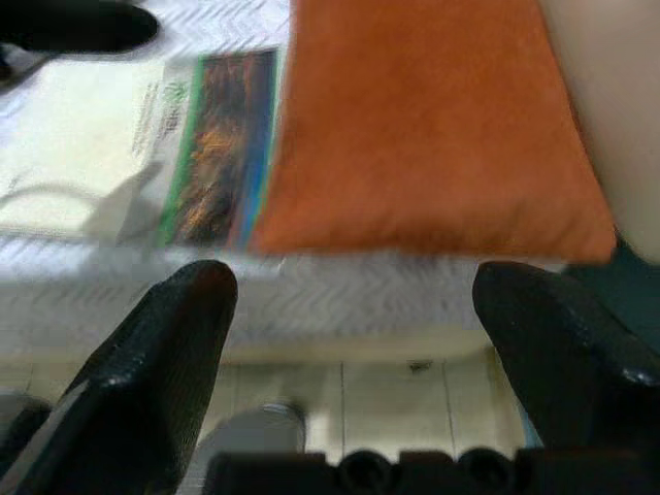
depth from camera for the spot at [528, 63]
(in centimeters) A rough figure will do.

26 cm

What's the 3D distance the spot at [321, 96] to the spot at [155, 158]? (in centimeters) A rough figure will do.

18 cm

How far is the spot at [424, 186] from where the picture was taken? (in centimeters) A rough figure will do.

25 cm

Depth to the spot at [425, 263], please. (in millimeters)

354 mm

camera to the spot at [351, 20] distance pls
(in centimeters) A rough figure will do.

29 cm

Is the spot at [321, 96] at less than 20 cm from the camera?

nope

